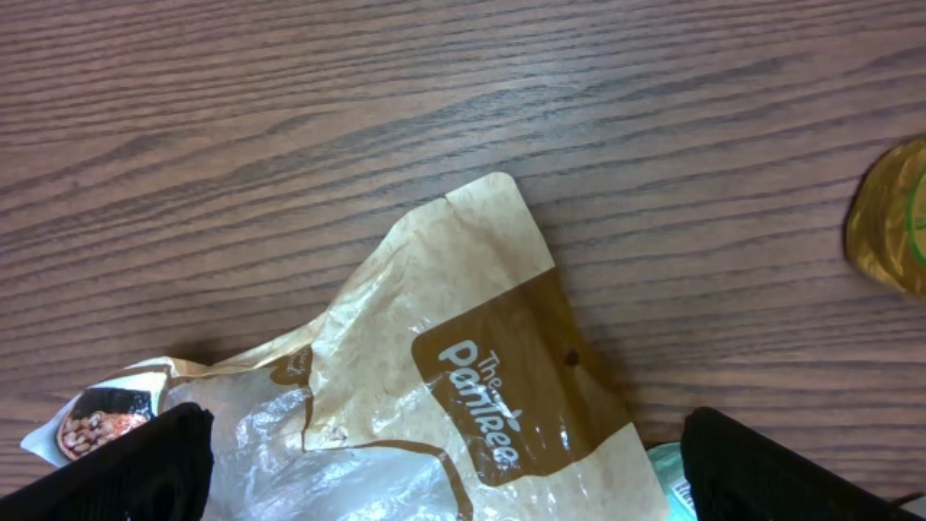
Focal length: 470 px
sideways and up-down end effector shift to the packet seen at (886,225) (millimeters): right 153, up 13
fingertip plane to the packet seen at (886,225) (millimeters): 86
